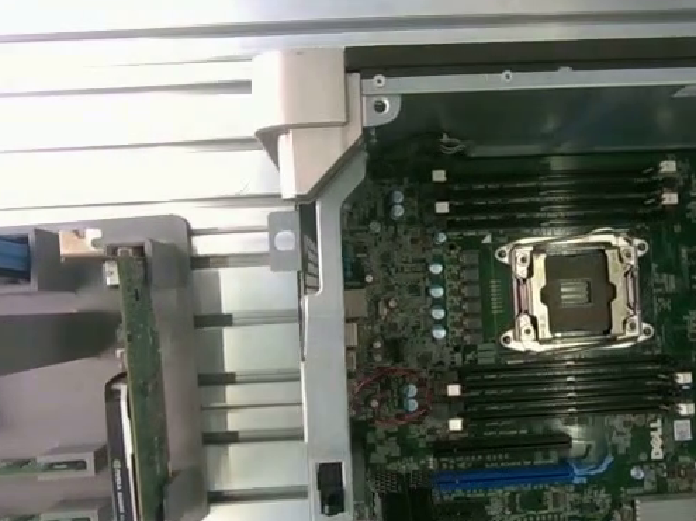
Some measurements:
Q: Depth reading at the ram stick @ (x=141, y=343)? Answer in a sentence.
A: The camera is separated from the ram stick @ (x=141, y=343) by 32cm.
Q: What is the depth value of the motherboard @ (x=404, y=295)? Answer in a sentence.
A: In this image, the depth of the motherboard @ (x=404, y=295) is roughly 36cm.
Q: i need the depth for the processor socket @ (x=575, y=292)
Answer in a sentence.
A: From the viewpoint of this photo, the processor socket @ (x=575, y=292) is 35cm away.
Q: The spot at pixel (x=669, y=10) is how far from the camera? Answer in a sentence.
A: The range from the camera to the spot at pixel (x=669, y=10) is 39cm.
Q: Find the distance between the spot at pixel (x=505, y=450) and the camera. Answer in a sentence.
A: Looking through the camera, the spot at pixel (x=505, y=450) is about 35cm away.
Q: Checking: how far is the spot at pixel (x=183, y=83) from my camera right now? Answer in a sentence.
A: The spot at pixel (x=183, y=83) sits 39cm from the camera.
